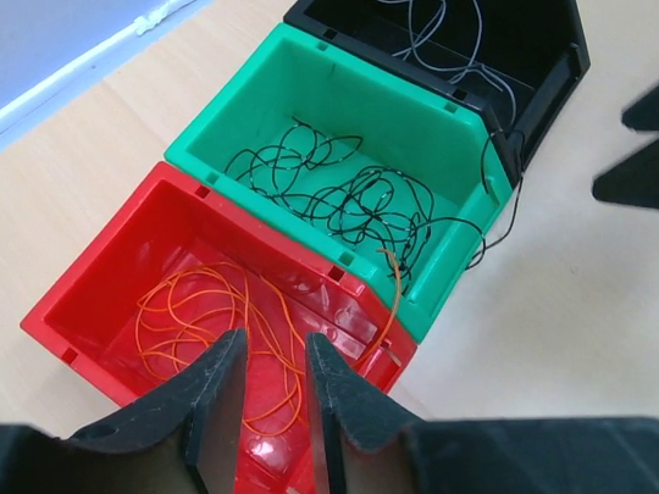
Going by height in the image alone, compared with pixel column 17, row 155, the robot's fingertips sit lower.
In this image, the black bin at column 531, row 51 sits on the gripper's right.
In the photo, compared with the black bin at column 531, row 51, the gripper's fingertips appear lower.
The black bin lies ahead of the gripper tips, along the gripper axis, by 10 inches.
